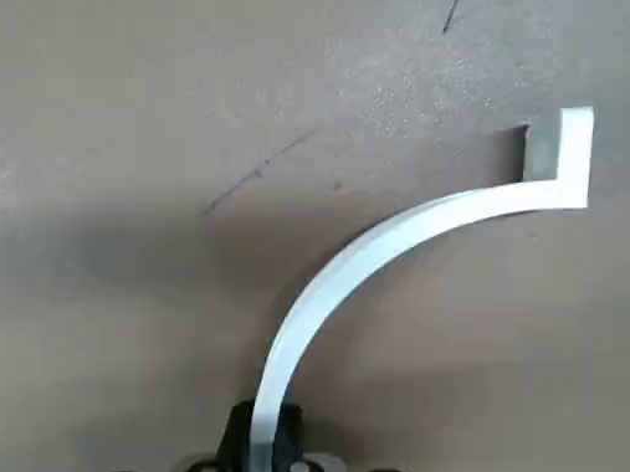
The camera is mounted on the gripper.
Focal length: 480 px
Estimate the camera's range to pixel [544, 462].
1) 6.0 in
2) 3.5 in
1) 6.0 in
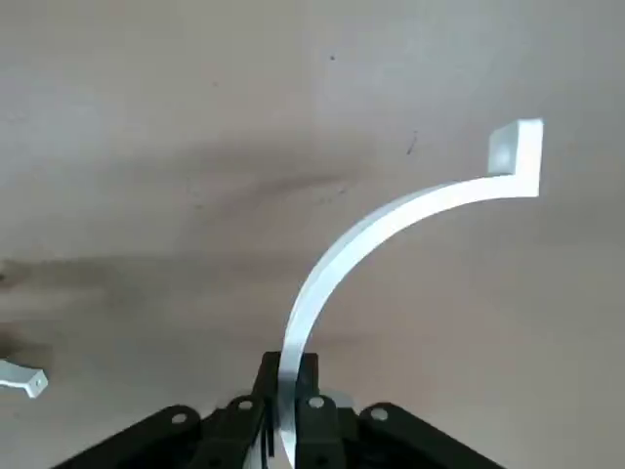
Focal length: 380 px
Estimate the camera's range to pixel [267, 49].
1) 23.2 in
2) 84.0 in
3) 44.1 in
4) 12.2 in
4) 12.2 in
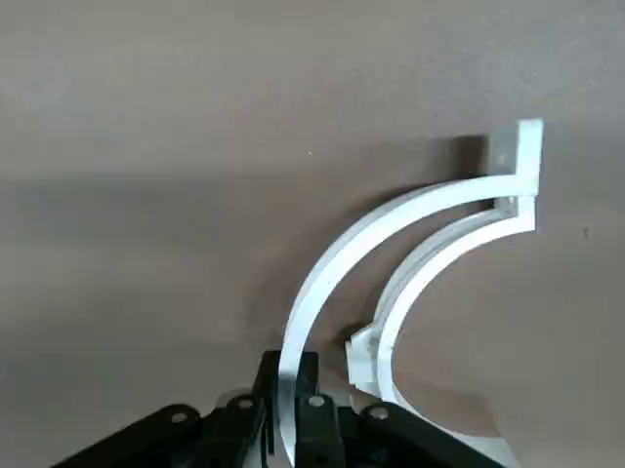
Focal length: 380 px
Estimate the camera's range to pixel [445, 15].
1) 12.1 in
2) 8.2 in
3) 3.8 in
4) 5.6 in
4) 5.6 in
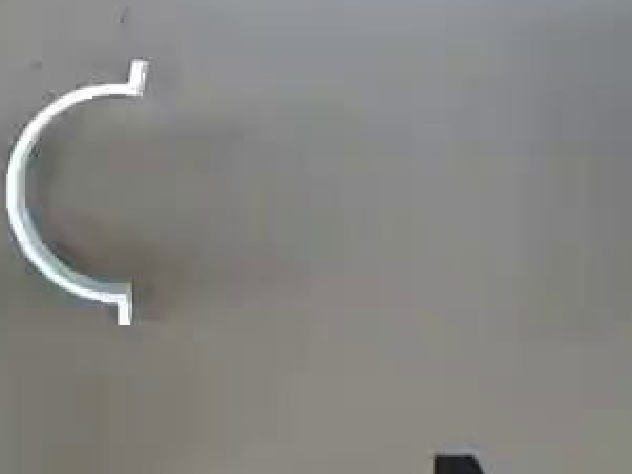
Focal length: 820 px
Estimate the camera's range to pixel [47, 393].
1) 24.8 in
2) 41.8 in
1) 24.8 in
